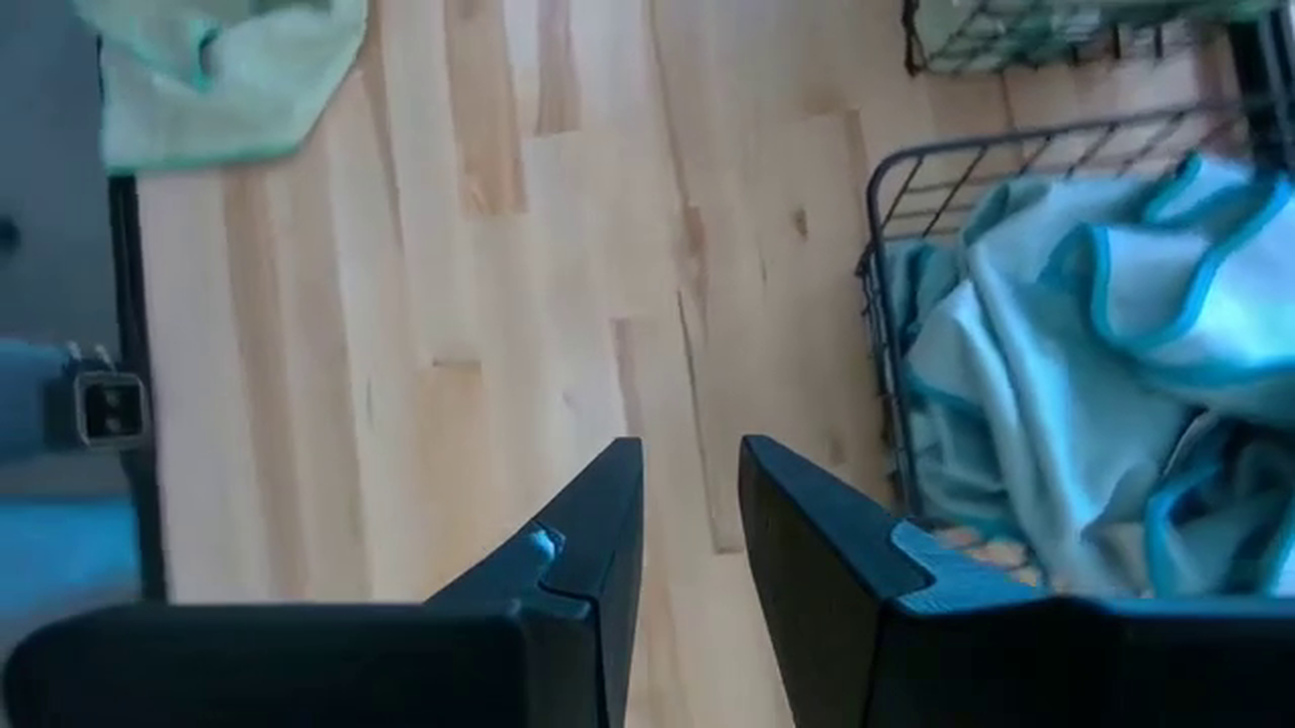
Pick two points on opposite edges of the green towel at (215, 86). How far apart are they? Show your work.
Actual size: about 16.5 cm
Endpoints: (104, 86), (338, 86)
Size in the image = 338 - 104 = 234 px
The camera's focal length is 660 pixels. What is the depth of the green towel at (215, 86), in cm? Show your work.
Depth = focal length * actual size / size in the image = 660 * 16.5 / 234 = 46.5 cm
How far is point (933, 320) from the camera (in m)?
0.31
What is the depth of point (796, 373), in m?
0.41
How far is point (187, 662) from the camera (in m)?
0.03
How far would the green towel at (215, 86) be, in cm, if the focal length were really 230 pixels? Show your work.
Depth = focal length * actual size / size in the image = 230 * 16.5 / 234 = 16.2 cm
